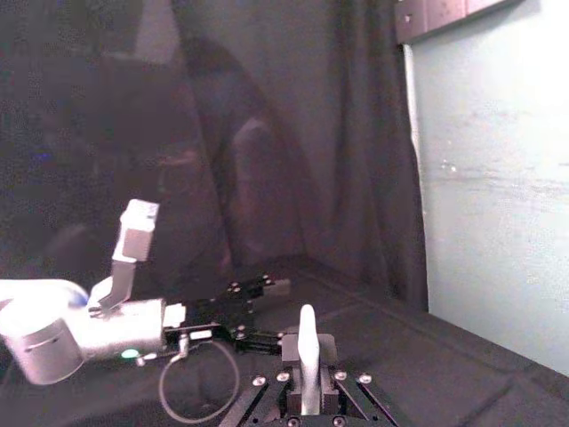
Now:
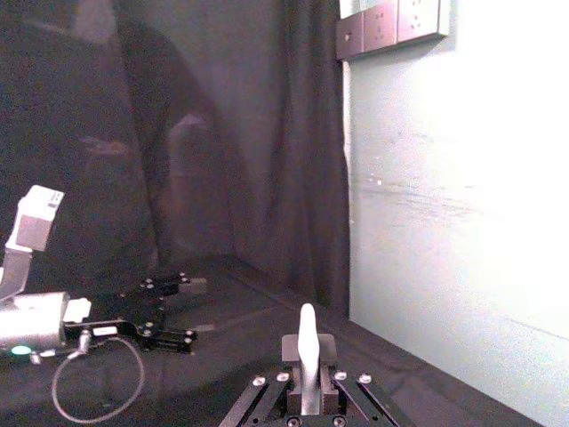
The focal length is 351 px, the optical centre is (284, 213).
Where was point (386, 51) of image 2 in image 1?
[453, 26]
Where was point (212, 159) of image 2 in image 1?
[276, 161]
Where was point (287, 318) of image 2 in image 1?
[370, 316]
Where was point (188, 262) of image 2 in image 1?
[260, 264]
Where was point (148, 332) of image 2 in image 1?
[240, 335]
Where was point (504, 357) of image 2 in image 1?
out of view
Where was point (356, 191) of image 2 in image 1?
[427, 180]
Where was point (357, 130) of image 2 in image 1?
[424, 115]
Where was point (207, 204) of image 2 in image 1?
[275, 205]
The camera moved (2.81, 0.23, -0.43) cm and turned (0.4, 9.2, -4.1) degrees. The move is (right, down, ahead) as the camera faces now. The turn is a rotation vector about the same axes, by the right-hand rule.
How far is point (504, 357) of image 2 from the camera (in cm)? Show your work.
Same point in image 1: out of view, so can't triangulate
Estimated depth ≈ 68.0 cm
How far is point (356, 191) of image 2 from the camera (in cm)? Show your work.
Same point in image 1: (427, 180)
Lens distortion: small
Without the rotation = (427, 180) rotated by (-0.4, -9.2, 4.1) degrees = (367, 192)
Disparity in x = 367 - 356 = 11 px
Pixels from centre = 367 - 284 = 83 px
Depth = (focal length * move right - pixels from centre * move ahead) / disparity = (351 * 2.81 - 83 * (-0.43)) / 11 = (986.31 - (-35.69)) / 11 = 1022 / 11 = 92.9 cm
